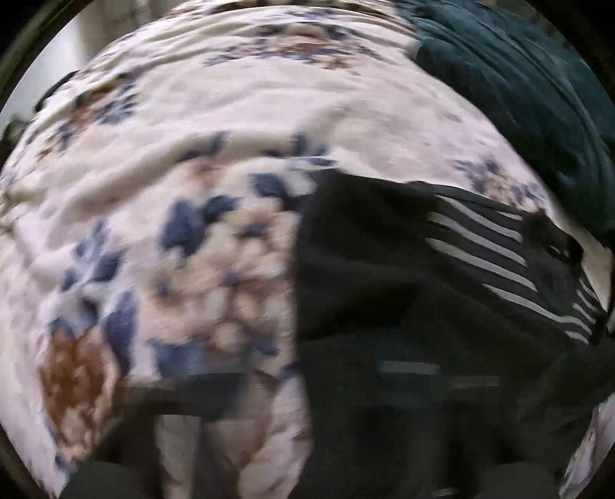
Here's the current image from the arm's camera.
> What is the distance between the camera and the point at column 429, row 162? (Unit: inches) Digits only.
7.1
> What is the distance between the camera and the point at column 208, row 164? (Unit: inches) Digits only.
5.7
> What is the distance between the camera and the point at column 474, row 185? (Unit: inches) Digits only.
7.1
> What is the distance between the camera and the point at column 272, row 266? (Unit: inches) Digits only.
4.9
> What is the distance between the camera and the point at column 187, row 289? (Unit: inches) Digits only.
4.6
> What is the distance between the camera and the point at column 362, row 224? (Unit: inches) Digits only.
5.2
